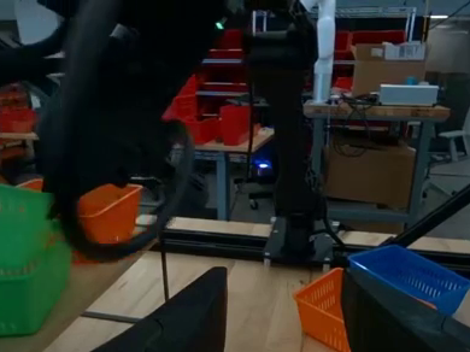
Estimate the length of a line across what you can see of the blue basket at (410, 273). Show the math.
True size ≈ 15.9 cm
Edge pixels: (367, 252), (462, 299)
Apparent size = sqrt((462 - 367)^2 + (299 - 252)^2) = 106 px
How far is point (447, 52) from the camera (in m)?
4.73
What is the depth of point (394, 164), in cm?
248.1
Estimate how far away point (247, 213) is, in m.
3.14
